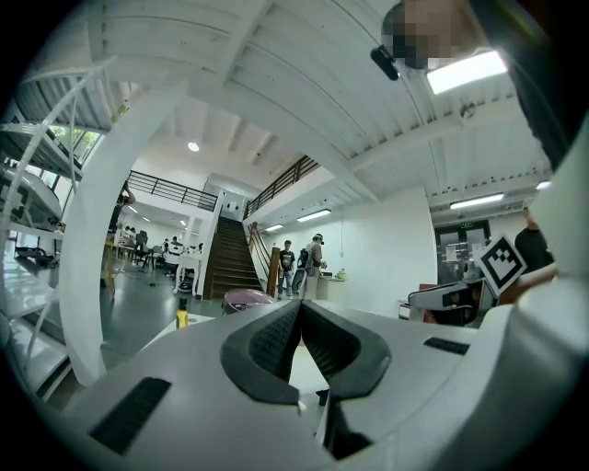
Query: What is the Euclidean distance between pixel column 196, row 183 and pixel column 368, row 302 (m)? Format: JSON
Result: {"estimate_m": 7.96}
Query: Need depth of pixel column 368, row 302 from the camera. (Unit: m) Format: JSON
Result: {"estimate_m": 2.43}
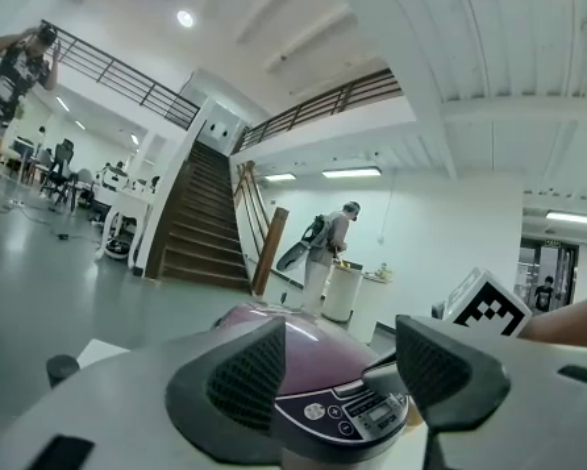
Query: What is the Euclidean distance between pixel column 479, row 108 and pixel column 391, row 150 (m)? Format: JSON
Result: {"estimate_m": 1.50}
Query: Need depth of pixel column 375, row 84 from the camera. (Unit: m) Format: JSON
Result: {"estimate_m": 2.43}
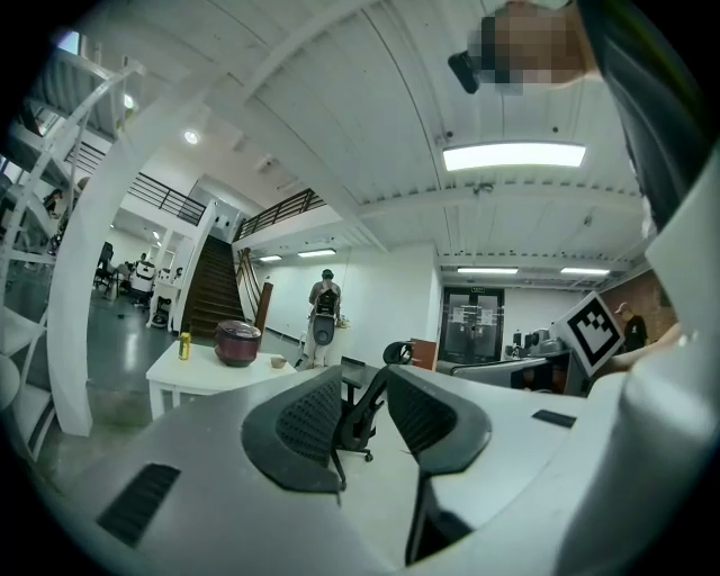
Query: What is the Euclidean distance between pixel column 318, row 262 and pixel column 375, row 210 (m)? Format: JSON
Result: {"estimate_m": 2.60}
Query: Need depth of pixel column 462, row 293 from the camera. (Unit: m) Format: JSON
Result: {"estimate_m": 4.88}
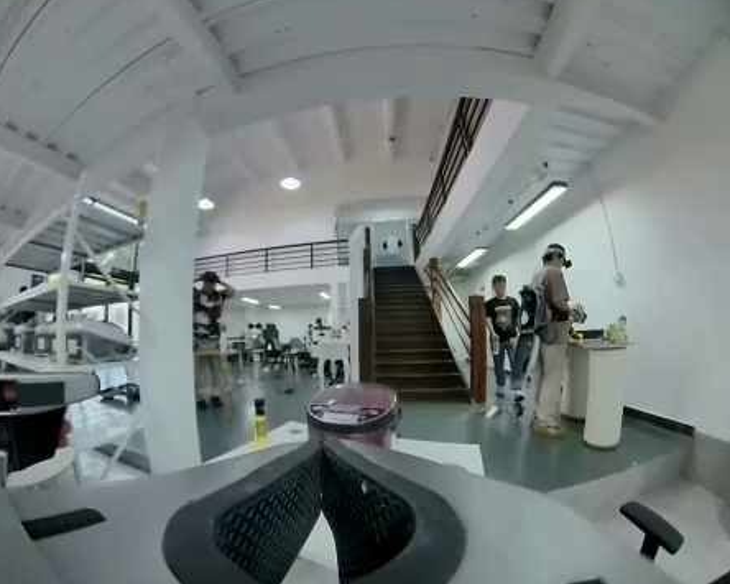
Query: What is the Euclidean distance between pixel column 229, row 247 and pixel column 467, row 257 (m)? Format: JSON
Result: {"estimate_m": 6.94}
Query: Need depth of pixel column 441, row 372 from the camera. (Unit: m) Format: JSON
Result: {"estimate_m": 3.26}
